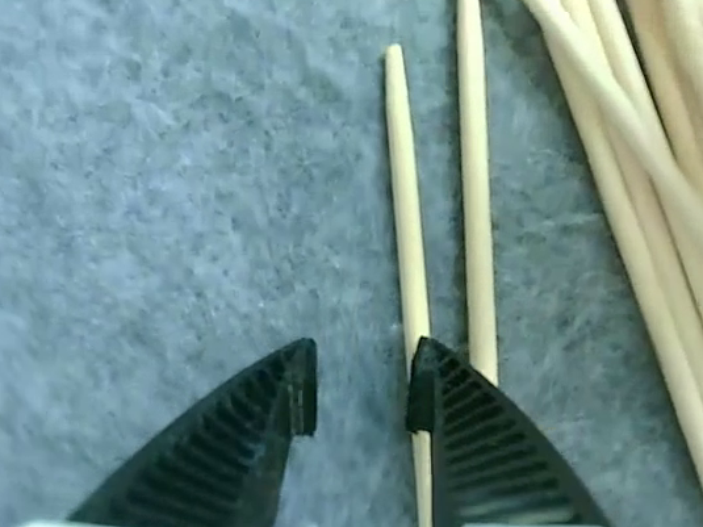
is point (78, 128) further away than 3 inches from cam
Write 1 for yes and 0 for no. 1
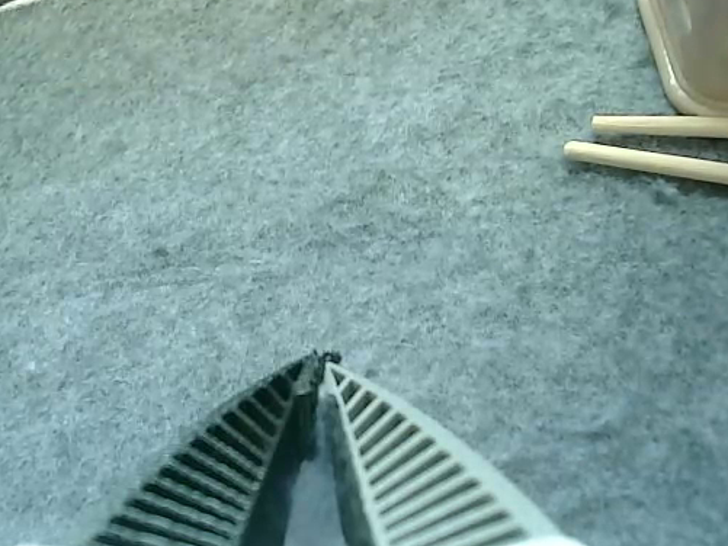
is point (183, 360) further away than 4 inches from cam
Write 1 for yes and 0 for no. 1
